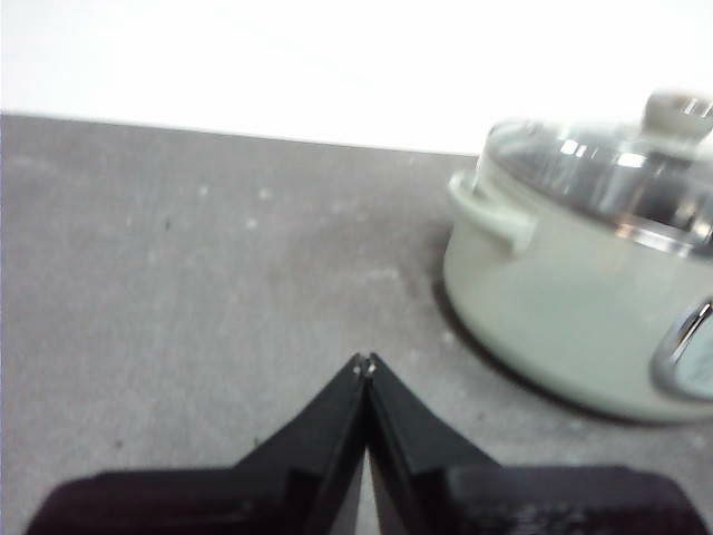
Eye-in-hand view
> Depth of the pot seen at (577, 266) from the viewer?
Approximately 300 millimetres.
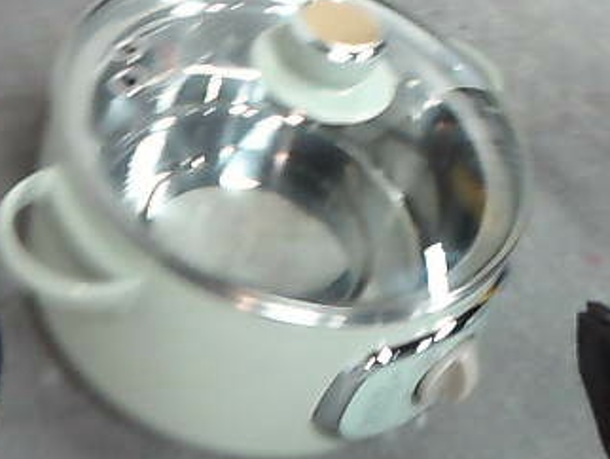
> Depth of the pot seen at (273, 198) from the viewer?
Approximately 558 millimetres.
